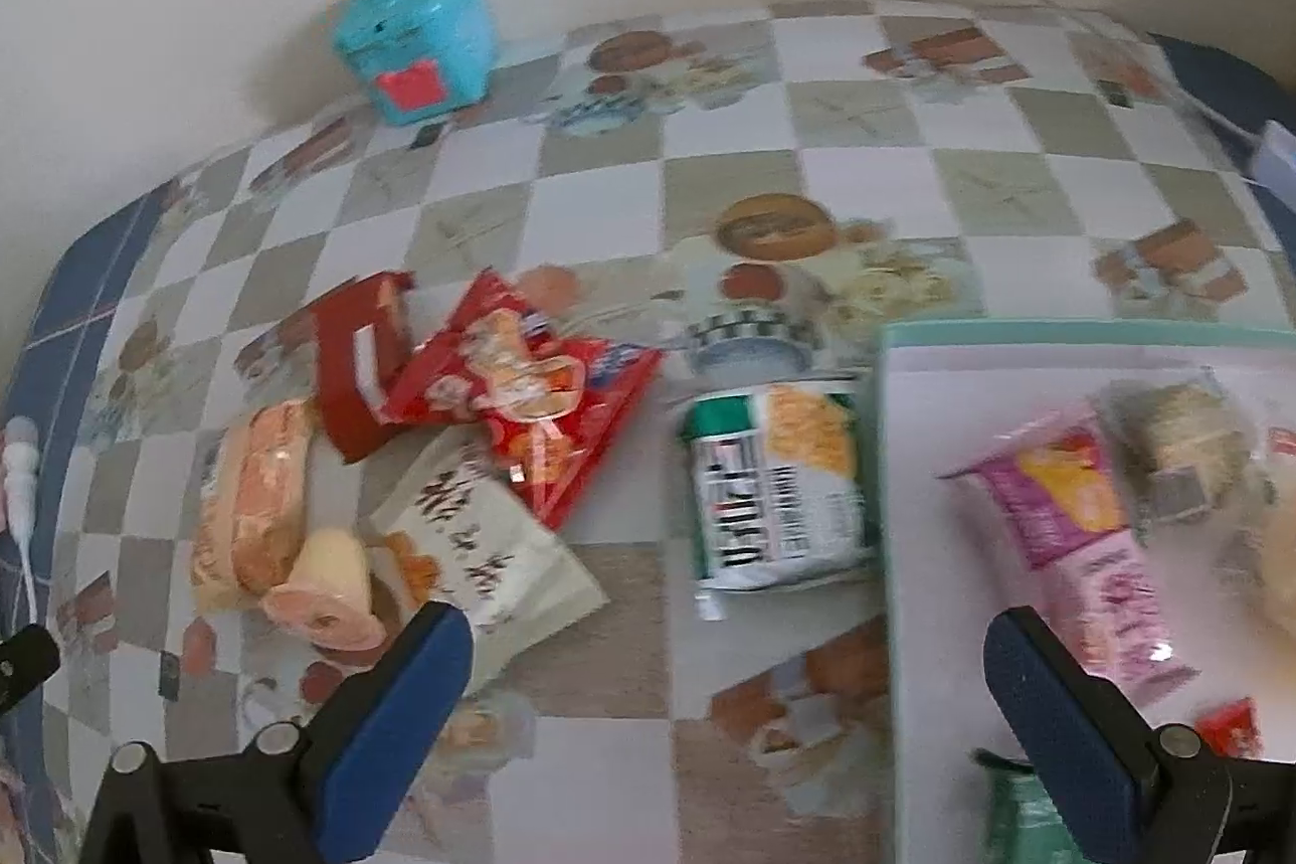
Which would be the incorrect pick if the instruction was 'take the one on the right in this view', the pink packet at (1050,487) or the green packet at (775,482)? the green packet
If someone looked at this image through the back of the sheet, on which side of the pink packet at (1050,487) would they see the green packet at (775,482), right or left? right
